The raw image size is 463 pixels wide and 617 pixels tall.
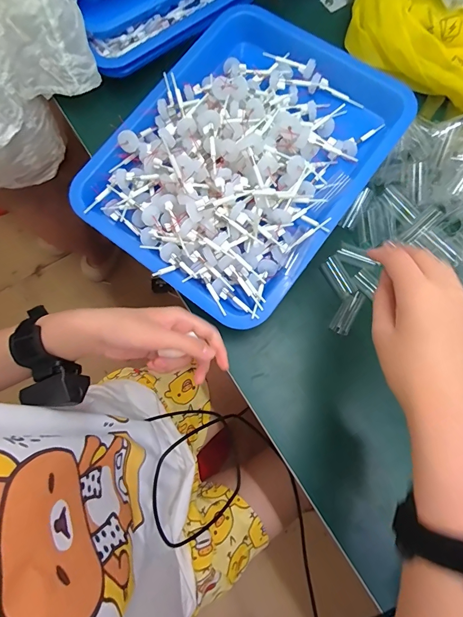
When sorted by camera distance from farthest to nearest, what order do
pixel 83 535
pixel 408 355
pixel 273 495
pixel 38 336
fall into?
pixel 273 495 → pixel 38 336 → pixel 83 535 → pixel 408 355

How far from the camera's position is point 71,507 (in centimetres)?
30.2

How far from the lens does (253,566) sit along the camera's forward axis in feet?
3.369

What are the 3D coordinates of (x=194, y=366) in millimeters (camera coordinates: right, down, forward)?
(-62, 97, 582)

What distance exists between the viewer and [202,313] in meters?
0.366

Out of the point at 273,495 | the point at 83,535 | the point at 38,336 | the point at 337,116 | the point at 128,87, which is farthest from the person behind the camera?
the point at 273,495

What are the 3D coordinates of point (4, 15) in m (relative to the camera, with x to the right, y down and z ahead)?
(-0.234, -0.303, 0.362)

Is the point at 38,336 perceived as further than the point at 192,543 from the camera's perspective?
No

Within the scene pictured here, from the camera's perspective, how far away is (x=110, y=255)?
1118 millimetres

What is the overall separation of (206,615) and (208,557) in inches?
28.59

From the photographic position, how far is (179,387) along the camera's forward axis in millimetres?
570

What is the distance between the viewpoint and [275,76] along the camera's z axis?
40.7 cm

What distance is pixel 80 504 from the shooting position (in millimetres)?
317

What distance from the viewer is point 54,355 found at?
1.162ft

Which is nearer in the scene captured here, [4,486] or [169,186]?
[4,486]

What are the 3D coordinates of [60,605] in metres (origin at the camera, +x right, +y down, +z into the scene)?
(-0.117, 0.205, 0.238)

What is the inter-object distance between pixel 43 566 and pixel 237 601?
3.315ft

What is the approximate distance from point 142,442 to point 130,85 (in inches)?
19.28

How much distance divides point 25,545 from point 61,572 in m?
0.041

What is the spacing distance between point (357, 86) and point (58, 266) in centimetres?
107.3

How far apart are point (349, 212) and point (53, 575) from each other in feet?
1.439

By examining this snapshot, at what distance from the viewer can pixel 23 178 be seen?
0.505 meters

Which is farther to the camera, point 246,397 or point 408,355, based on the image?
point 246,397
